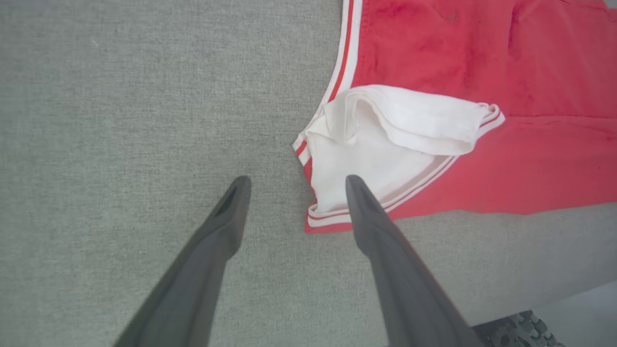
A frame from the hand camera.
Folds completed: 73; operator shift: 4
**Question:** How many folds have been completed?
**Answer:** 73 folds have been completed.

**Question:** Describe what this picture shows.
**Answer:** Two dark gripper fingers reach over a grey surface where a red and white piece of fabric with striped edging lies partly folded.

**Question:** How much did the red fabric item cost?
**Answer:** Can't tell from the photo.

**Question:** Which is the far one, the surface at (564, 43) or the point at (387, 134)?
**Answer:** The surface at (564, 43)

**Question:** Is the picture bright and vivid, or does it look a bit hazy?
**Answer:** It looks a bit hazy, with soft, washed-out contrast.

